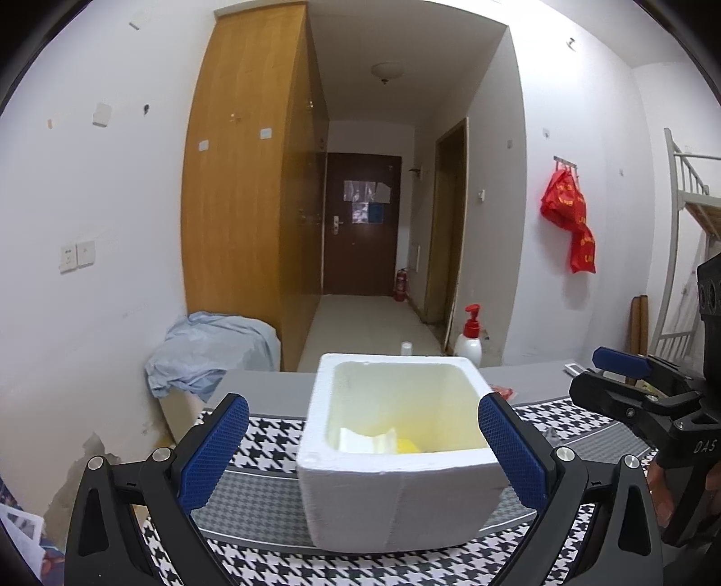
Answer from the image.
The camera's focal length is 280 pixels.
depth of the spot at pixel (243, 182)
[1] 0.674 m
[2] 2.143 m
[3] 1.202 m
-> 3
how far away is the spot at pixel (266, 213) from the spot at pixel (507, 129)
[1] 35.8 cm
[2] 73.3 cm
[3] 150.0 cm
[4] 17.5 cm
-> 3
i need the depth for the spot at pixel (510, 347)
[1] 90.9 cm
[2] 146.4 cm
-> 2
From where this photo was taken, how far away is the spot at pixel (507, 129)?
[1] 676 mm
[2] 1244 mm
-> 2
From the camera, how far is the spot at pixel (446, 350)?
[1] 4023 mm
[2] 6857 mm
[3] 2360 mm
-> 3
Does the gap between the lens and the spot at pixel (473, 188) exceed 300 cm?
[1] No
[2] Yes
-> 1
